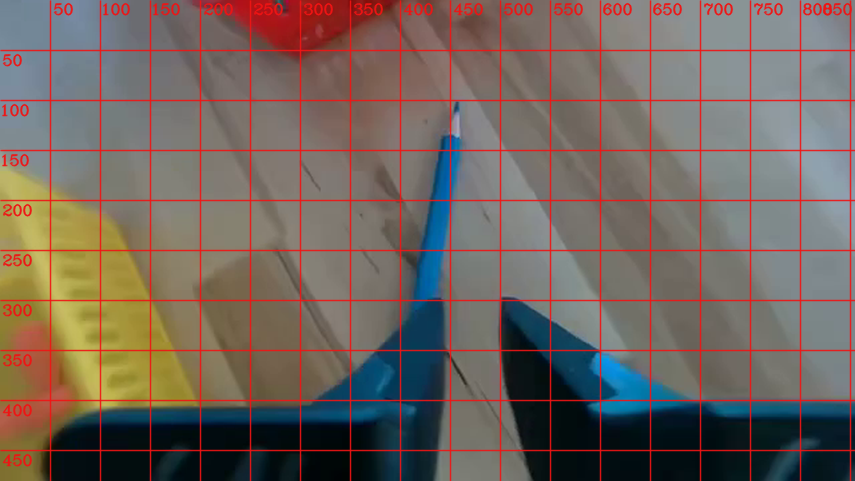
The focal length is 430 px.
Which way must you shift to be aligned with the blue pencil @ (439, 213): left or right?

Left

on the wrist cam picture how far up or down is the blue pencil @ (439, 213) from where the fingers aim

Up 0.9 cm

